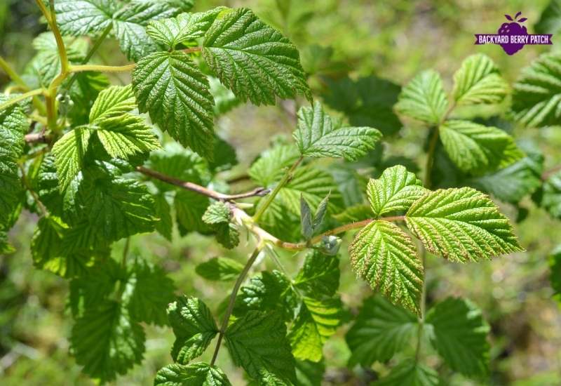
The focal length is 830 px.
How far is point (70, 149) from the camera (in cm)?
44.7
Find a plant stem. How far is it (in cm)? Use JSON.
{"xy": [233, 300], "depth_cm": 45.6}
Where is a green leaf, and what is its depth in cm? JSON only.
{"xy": [461, 225], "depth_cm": 42.9}
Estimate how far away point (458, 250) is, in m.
0.42
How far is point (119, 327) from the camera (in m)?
0.53
